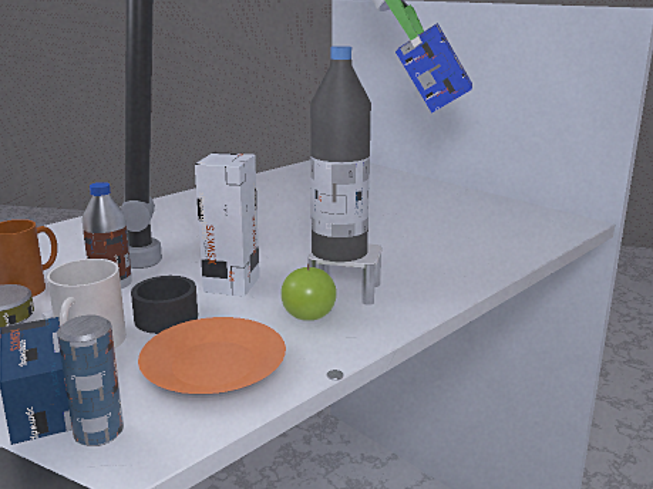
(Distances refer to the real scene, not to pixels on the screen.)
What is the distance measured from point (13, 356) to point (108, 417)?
5.18 inches

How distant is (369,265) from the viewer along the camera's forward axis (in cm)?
100.3

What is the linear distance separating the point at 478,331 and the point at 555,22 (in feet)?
2.49

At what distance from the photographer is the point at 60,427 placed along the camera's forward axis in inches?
29.17

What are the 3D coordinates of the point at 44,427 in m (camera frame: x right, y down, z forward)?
(-0.305, 0.198, 0.733)

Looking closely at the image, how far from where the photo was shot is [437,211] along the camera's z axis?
56.44 inches

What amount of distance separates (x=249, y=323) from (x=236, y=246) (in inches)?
5.58

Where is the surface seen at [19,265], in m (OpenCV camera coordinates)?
(-0.469, 0.031, 1.024)

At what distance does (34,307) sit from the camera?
40.12 inches

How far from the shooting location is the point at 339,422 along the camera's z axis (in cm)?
218.6

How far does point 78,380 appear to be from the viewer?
0.69 m

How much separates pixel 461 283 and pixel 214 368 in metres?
0.45

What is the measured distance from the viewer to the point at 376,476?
195.5 cm

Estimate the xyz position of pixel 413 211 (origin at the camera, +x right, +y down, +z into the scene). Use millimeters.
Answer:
(186, -72, 1434)

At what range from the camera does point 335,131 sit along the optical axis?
3.073ft

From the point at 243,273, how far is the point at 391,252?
0.31 metres

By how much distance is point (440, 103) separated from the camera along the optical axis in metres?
1.08

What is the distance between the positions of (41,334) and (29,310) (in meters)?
0.22
